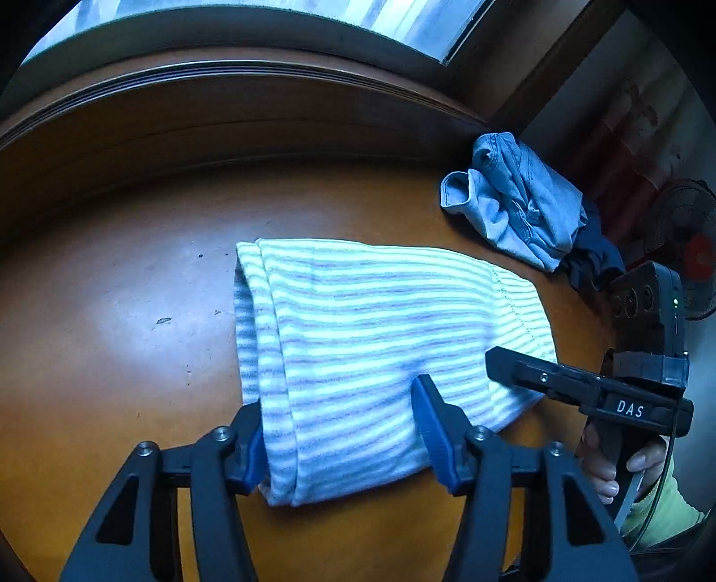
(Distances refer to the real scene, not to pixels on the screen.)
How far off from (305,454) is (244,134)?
239 millimetres

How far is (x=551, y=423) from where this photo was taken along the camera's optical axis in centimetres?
21.8

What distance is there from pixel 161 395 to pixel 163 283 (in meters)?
0.071

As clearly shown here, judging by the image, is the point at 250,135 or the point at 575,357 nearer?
the point at 250,135

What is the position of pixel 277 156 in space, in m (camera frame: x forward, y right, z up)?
(0.235, -0.075, 0.141)

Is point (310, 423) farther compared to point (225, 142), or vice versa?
point (225, 142)

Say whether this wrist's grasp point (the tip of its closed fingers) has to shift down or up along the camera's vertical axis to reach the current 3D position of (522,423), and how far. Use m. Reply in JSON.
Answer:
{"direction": "down", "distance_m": 0.079}

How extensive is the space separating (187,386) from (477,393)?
6.46 inches

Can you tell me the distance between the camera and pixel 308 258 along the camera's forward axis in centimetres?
12.4

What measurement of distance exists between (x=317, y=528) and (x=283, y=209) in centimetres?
22.5

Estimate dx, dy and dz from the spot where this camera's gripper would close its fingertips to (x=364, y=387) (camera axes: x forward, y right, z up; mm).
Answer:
(-17, 5, -2)

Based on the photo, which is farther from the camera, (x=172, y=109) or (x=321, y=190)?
(x=321, y=190)

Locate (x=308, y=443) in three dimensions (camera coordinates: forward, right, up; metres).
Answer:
(0.094, -0.017, -0.054)

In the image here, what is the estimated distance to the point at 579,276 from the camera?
39.8cm

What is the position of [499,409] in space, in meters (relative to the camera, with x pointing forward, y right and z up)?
(0.149, 0.093, -0.069)

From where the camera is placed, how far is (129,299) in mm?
131

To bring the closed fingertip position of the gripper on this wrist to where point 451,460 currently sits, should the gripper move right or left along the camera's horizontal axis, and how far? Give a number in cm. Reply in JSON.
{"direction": "right", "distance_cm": 3.1}

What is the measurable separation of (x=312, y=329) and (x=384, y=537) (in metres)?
0.134

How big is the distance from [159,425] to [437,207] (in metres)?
0.338

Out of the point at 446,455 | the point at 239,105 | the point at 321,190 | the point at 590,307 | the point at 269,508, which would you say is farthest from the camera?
the point at 590,307

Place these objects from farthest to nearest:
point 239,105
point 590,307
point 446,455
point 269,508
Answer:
1. point 590,307
2. point 239,105
3. point 269,508
4. point 446,455

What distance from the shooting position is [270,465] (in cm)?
8.7

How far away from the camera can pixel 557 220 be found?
326 mm

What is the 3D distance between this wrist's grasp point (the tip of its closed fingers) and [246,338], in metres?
0.056

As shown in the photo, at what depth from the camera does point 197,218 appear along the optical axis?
0.578ft

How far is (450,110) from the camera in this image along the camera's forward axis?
278mm

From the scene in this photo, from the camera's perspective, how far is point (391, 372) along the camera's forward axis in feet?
0.401
